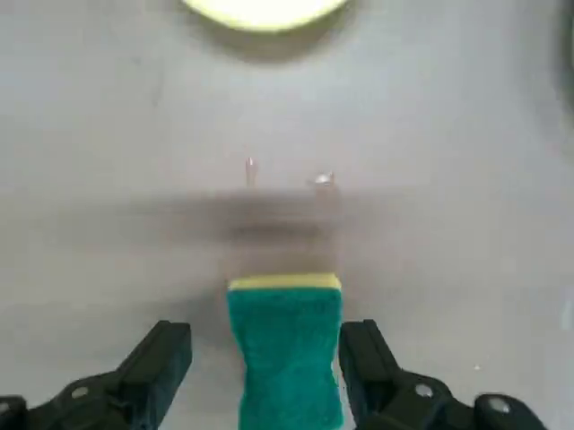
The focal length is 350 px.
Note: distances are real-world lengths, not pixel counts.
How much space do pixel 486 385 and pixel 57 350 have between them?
0.308 metres

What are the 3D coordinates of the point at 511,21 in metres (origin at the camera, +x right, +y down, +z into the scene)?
(0.127, -0.113, 0.197)

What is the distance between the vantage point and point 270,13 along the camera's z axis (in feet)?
0.624

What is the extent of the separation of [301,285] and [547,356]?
0.191m

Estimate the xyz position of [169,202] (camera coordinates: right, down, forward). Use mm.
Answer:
(-76, -10, 220)

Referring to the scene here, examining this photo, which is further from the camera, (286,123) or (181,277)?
(181,277)

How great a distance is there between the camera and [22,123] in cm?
20.9

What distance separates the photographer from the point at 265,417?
0.689 feet

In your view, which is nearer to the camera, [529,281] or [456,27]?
[456,27]

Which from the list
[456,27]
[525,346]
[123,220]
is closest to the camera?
[456,27]

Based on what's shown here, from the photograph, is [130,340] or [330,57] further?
[130,340]

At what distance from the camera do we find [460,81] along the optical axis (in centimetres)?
20.4

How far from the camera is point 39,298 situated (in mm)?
234

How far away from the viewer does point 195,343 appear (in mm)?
242

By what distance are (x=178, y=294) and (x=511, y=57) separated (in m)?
0.253

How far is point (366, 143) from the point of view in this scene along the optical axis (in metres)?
0.212

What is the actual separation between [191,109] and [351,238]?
12.7cm

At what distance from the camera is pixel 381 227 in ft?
0.733

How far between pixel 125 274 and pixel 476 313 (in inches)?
9.45

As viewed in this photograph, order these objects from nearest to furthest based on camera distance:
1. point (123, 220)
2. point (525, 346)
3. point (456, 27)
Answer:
point (456, 27)
point (123, 220)
point (525, 346)

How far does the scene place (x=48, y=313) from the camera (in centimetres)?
23.6

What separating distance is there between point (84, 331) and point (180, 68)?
18.8 cm

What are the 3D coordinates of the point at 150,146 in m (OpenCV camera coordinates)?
(-0.086, -0.044, 0.212)
